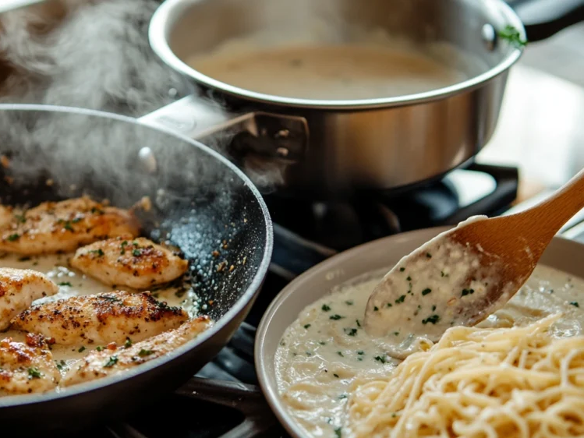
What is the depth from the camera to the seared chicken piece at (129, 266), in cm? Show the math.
Opposite edges: (69, 261), (188, 265)
Actual size parallel to the image plane: about 6.7 cm
Size in pixels = sqrt((188 - 69)^2 + (265 - 261)^2) = 119 px
Focal length: about 1330 px
Distance from the camera = focal length * actual size / size in pixels = 1330 * 6.7 / 119 = 74.9 cm
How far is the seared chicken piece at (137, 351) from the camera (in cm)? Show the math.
Opposite edges: (63, 376), (210, 327)
Actual size parallel to the image plane: about 7.7 cm
Size in pixels = sqrt((210 - 63)^2 + (376 - 327)^2) = 155 px
Distance from the camera = focal length * actual size / size in pixels = 1330 * 7.7 / 155 = 66.1 cm
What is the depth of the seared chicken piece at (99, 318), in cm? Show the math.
Opposite edges: (10, 324), (187, 313)
Actual size parallel to the image plane: about 9.4 cm
Size in pixels = sqrt((187 - 10)^2 + (324 - 313)^2) = 177 px
Distance from the camera = focal length * actual size / size in pixels = 1330 * 9.4 / 177 = 70.6 cm
